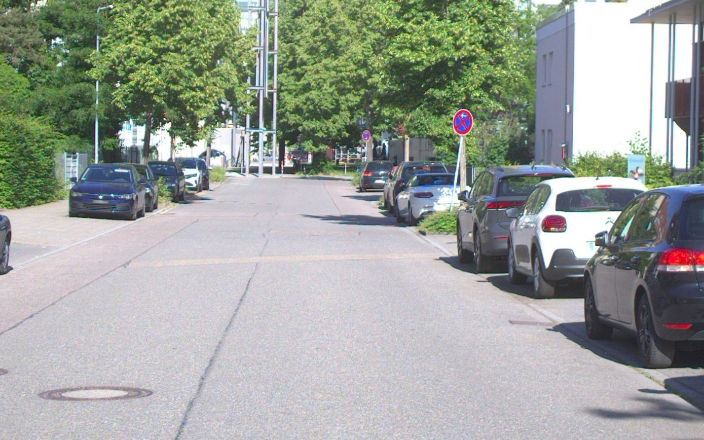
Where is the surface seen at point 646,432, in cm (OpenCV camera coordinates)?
(182, 131, 1081)

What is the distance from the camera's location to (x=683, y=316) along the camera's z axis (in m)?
13.6

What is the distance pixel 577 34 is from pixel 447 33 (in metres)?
40.4

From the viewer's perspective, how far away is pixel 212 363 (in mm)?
14101

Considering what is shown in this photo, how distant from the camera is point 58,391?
476 inches

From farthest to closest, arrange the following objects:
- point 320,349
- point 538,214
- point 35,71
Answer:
point 35,71
point 538,214
point 320,349

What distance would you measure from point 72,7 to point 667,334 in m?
57.5

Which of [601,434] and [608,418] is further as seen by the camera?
[608,418]

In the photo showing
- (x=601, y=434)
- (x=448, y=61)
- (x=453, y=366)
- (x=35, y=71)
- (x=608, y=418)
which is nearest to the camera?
(x=601, y=434)

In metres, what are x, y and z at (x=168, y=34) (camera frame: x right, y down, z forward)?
(-6.00, -6.00, 56.49)

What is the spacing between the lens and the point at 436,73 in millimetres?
40584

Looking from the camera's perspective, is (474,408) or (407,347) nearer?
(474,408)

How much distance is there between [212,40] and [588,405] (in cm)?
4404

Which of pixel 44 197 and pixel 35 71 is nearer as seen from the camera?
pixel 44 197

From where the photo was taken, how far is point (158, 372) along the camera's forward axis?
13295mm

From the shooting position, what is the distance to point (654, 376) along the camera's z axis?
13843mm

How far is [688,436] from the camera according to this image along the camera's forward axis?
1067 cm

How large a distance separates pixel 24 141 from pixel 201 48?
812cm

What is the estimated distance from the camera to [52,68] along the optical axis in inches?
2780

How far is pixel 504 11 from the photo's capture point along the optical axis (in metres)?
40.5

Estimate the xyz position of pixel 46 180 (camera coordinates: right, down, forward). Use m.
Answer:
(-9.11, -1.16, 51.59)

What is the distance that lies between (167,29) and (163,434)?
46949 mm

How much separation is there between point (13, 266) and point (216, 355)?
420 inches
